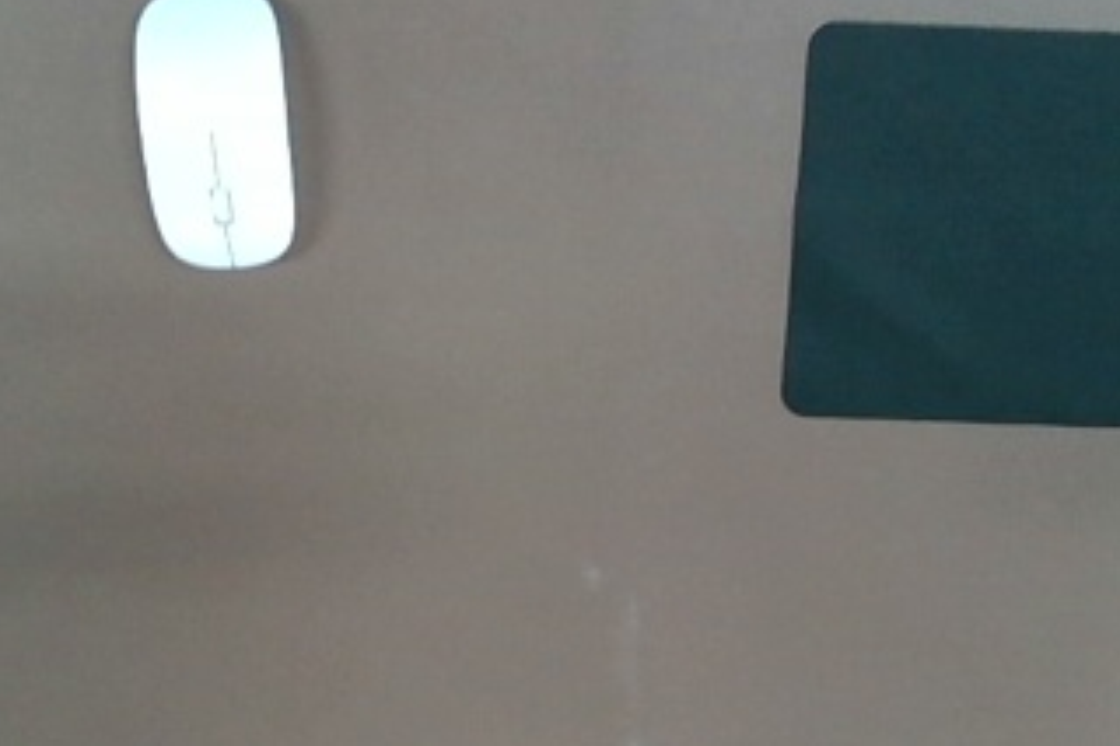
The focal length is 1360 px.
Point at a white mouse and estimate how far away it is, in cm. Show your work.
Pixel: (208, 36)
Opposite edges: (143, 131), (285, 119)
Size in the image = sqrt((285 - 143)**2 + (131 - 119)**2) = 143 px
Real size ~ 5.8 cm
Depth = focal length * real size / size in the image = 1360 * 5.8 / 143 = 55.2 cm
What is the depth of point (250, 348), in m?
0.569
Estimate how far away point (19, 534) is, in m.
0.591
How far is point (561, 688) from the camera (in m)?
0.605
